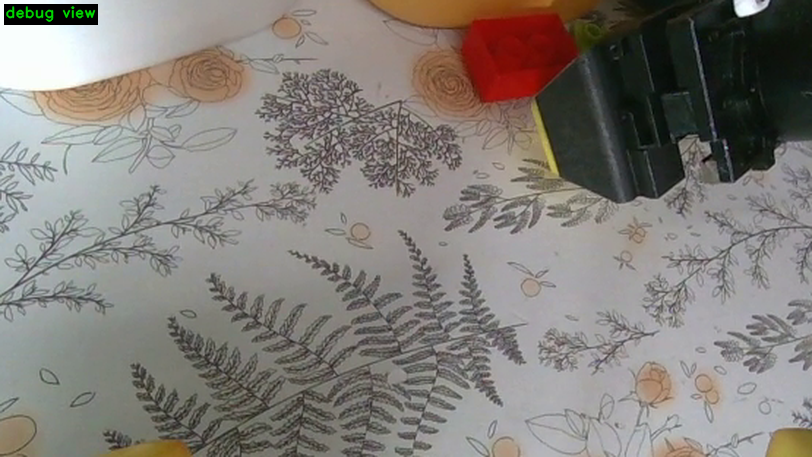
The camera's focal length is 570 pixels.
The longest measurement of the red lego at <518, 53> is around 2 inches.
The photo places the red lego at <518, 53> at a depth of 10 inches.
